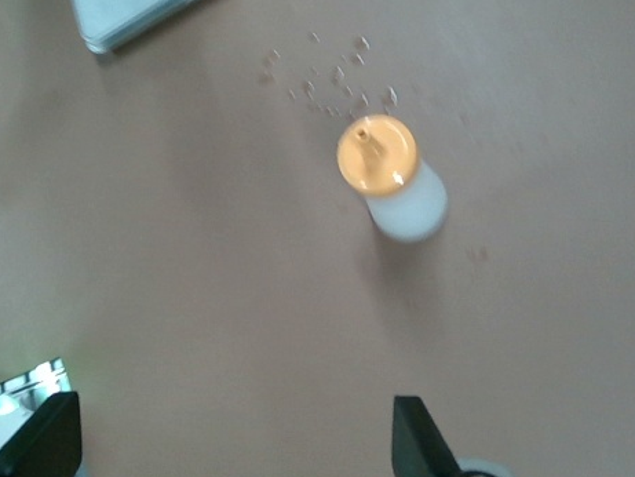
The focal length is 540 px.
[request] After a 36 centimetres push forward along its pointing axis, is the end effector still shy of the bottle at (390, 175)? Yes or no?
[reply] no
[request] The gripper should point straight at the bottle at (390, 175). How far must it move in each in-plane direction in cm? Use a full sentence.
[reply] Aligning the claw with the bottle at (390, 175) in the gripper's frame takes 8.7 centimetres right and 6.1 centimetres up.
